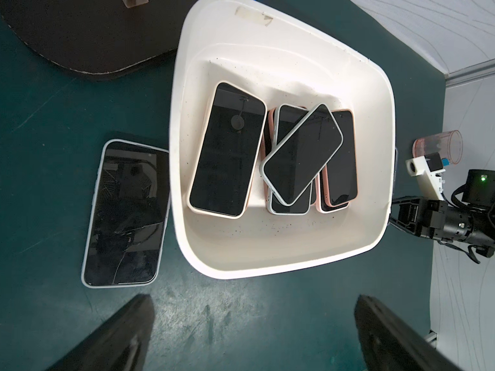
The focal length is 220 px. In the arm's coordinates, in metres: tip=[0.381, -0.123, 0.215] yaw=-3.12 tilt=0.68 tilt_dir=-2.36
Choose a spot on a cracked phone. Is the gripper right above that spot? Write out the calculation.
Cracked phone: at (127, 213)
Spot straight below the gripper: (188, 241)
Offset right in the picture ≈ -0.050 m
Offset up in the picture ≈ 0.019 m
Picture right, in the arm's axes = (cos(yaw), sin(yaw)) = (cos(-3.12), sin(-3.12)) = (-1.000, -0.022)
Picture up, in the arm's axes = (-sin(yaw), cos(yaw)) = (0.022, -1.000)
Move = offset right × picture right + offset up × picture up = -0.050 × (-1.000, -0.022) + 0.019 × (0.022, -1.000) = (0.050, -0.018) m
New position = tip + move = (0.381, -0.123) + (0.050, -0.018) = (0.431, -0.141) m
Length of the move = √(0.050² + (-0.018)²) = 0.053 m
Lined up (within 0.02 m)? 0.053 ≥ 0.02, so no
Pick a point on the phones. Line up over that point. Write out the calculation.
Phones: at (227, 150)
Spot straight below the gripper: (188, 241)
Offset right in the picture ≈ 0.055 m
Offset up in the picture ≈ 0.088 m
Picture right, in the arm's axes = (cos(yaw), sin(yaw)) = (cos(-3.12), sin(-3.12)) = (-1.000, -0.022)
Picture up, in the arm's axes = (-sin(yaw), cos(yaw)) = (0.022, -1.000)
Move = offset right × picture right + offset up × picture up = 0.055 × (-1.000, -0.022) + 0.088 × (0.022, -1.000) = (-0.053, -0.089) m
New position = tip + move = (0.381, -0.123) + (-0.053, -0.089) = (0.328, -0.212) m
Length of the move = √((-0.053)² + (-0.089)²) = 0.104 m
Lined up before moving (within 0.02 m)? 0.104 ≥ 0.02, so no
